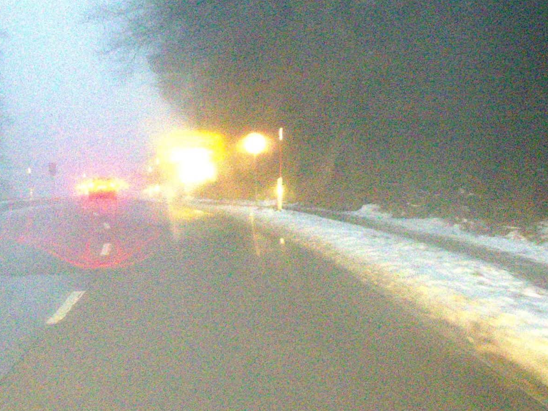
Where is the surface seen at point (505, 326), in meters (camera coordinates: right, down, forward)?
(1.99, 1.03, 13.72)

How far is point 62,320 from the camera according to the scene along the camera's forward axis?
15.9 m

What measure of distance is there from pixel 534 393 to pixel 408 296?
7.13 meters

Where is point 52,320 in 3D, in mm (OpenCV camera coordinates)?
(-2219, 1145, 15858)

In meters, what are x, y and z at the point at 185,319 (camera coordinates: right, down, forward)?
(-0.90, 1.16, 16.33)

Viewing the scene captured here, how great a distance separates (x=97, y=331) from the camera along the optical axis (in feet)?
48.3

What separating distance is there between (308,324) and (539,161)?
77.1 ft

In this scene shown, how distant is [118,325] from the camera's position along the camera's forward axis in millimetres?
15392

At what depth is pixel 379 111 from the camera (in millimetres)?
51481

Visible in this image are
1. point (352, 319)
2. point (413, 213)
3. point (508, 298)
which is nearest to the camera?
point (352, 319)

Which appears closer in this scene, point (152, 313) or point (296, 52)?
point (152, 313)

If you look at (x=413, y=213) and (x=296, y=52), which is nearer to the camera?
(x=413, y=213)

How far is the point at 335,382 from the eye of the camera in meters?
11.4

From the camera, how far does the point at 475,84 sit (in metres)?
40.4

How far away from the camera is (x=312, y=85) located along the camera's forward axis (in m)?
48.0

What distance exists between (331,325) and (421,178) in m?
31.2

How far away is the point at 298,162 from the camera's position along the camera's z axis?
158 feet

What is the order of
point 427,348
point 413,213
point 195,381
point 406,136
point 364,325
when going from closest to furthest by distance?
point 195,381 < point 427,348 < point 364,325 < point 413,213 < point 406,136

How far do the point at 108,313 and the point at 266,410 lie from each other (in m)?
6.80

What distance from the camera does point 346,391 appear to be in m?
10.7

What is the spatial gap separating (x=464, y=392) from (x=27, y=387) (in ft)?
9.94

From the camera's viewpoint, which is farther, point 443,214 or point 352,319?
point 443,214

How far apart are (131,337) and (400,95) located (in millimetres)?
31635
